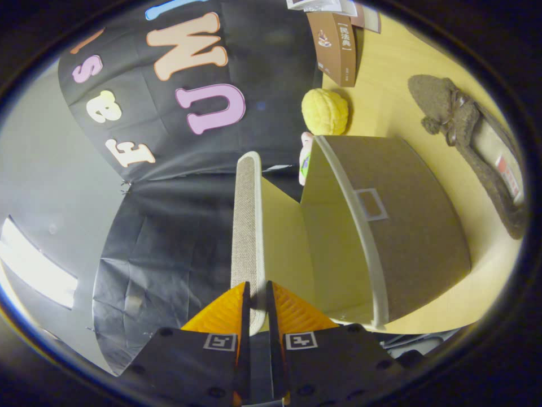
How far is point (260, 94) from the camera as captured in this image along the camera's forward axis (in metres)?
0.687

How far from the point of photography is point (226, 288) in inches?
27.59

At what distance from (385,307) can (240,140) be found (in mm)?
967

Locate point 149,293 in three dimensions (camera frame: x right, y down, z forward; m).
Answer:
(-0.583, 0.495, 0.657)

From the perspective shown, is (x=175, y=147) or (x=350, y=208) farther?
(x=175, y=147)

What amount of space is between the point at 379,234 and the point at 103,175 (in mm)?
1606

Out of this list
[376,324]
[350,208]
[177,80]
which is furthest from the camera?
[177,80]

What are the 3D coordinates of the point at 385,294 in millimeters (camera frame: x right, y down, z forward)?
(95, 82, 111)

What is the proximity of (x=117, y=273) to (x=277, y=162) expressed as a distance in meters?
1.189

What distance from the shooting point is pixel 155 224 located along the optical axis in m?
0.873

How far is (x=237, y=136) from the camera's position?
34.93 inches

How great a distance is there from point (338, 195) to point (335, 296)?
0.227m

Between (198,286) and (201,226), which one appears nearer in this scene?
(198,286)

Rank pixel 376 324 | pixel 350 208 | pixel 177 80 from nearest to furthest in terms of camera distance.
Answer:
pixel 376 324
pixel 350 208
pixel 177 80

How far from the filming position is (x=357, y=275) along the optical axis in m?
0.297

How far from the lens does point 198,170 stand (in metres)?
1.067

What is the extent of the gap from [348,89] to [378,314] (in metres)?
0.532

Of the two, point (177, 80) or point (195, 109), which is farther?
point (195, 109)

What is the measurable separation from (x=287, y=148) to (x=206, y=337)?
1.007 m

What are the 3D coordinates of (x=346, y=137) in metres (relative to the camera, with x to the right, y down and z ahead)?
(0.111, -0.111, 0.239)

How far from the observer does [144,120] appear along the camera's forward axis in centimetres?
69.3

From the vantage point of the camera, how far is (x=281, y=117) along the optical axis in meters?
0.801

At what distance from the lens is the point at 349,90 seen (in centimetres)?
36.4
